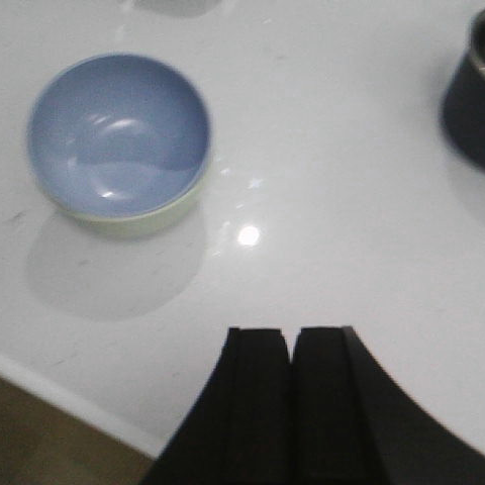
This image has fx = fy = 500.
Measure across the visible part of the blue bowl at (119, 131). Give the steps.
Real size ≈ 13.2 cm
Opposite edges: (28, 138), (209, 138)
Size in the image = 209 − 28 = 181 px
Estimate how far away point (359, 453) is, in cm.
7.9
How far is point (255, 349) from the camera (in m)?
0.10
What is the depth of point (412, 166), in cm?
49.4
